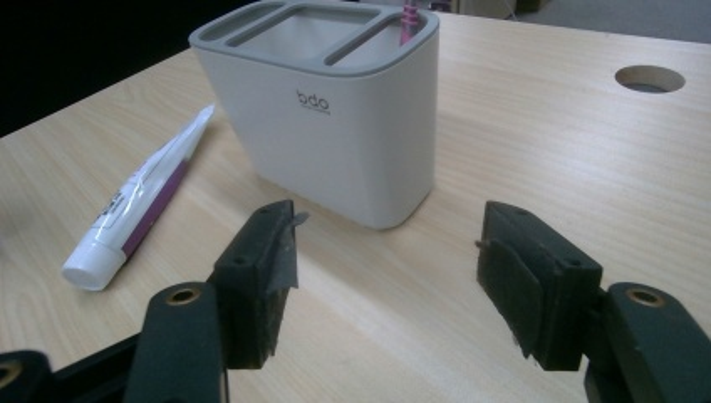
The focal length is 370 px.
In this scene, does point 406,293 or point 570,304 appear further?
point 406,293

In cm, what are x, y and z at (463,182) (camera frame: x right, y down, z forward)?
(7.8, -1.4, 26.1)

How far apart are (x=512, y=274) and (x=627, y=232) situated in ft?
0.593

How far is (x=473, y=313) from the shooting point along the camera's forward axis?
0.635 feet

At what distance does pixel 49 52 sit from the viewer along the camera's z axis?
59.0cm

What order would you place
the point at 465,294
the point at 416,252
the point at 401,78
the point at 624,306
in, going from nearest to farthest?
1. the point at 624,306
2. the point at 401,78
3. the point at 465,294
4. the point at 416,252

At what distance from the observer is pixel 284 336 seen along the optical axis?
0.657 feet

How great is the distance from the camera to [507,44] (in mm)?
398

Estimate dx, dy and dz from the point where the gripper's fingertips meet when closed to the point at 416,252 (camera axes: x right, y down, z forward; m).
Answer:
(0.029, 0.025, 0.113)

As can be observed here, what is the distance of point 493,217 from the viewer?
0.305 ft

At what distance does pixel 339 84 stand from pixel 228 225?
150 millimetres

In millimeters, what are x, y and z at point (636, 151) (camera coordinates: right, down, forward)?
(199, -35, 256)

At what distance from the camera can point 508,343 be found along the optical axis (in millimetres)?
180

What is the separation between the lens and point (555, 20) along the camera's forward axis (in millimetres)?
1849

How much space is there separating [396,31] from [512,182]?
12.9cm

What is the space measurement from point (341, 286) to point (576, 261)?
0.528ft

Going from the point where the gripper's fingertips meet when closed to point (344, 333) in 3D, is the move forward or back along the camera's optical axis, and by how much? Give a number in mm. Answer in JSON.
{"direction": "forward", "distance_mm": 84}

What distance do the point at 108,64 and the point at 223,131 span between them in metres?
0.482

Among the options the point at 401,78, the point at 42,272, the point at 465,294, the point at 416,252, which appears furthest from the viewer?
the point at 42,272

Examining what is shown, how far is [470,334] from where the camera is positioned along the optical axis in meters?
0.186

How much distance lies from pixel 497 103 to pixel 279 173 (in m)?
0.201

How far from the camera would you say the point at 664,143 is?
0.258 metres

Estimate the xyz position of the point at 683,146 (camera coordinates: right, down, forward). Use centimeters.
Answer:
(23.0, -3.8, 25.3)

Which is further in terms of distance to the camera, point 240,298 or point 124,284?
point 124,284

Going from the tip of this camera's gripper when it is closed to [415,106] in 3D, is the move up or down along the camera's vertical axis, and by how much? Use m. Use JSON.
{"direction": "up", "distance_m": 0.056}

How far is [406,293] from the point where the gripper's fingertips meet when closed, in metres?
0.108

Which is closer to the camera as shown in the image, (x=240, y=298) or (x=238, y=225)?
(x=240, y=298)
